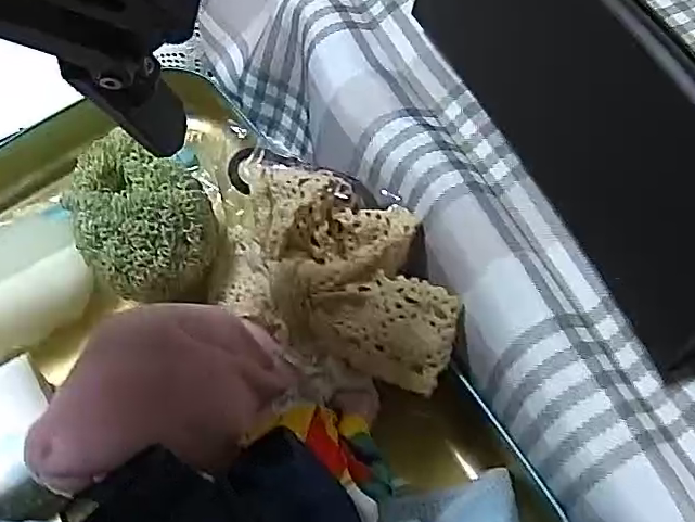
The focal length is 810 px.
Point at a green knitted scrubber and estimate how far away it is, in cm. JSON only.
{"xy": [144, 229], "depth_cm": 27.2}
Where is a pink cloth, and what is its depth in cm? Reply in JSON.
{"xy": [161, 385], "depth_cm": 23.7}
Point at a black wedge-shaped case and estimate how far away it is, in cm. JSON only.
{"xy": [618, 115], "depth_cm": 19.9}
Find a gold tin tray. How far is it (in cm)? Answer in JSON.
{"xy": [489, 429], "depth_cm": 24.4}
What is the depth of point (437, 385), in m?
0.260
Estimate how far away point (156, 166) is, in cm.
27.6
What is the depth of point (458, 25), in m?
0.251
